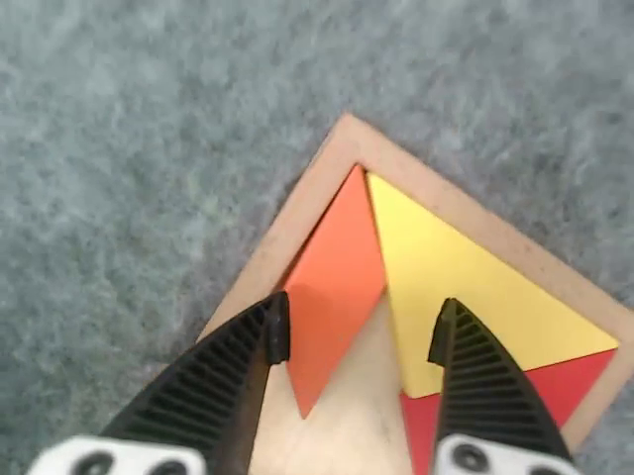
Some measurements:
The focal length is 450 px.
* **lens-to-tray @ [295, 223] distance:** 13.0 centimeters
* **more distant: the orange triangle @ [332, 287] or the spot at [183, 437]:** The orange triangle @ [332, 287]
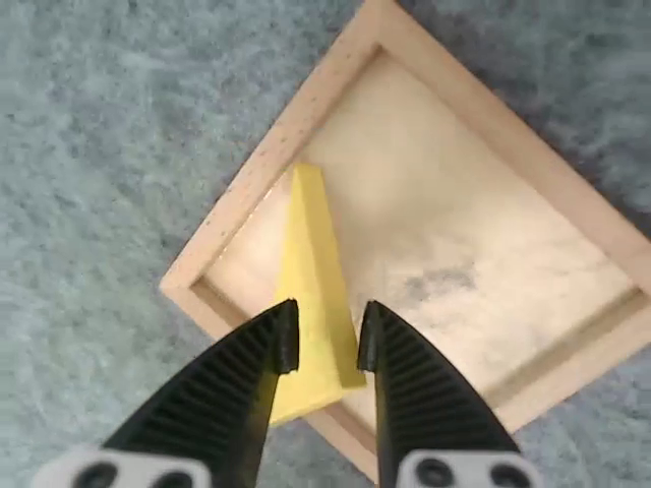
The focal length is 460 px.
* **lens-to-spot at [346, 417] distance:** 17.8 centimeters
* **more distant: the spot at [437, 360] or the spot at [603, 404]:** The spot at [603, 404]
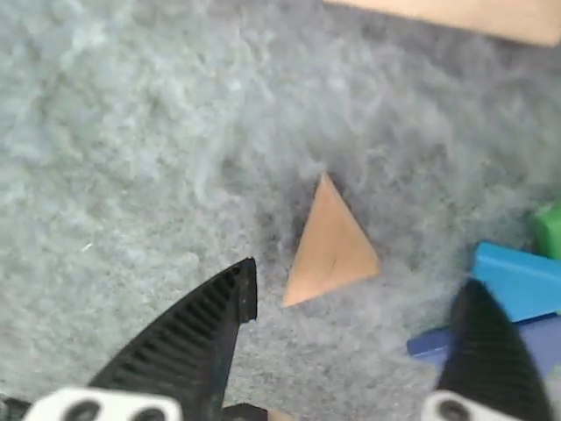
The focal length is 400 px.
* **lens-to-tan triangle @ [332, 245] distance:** 11.6 centimeters
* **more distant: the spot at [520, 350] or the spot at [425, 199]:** The spot at [425, 199]
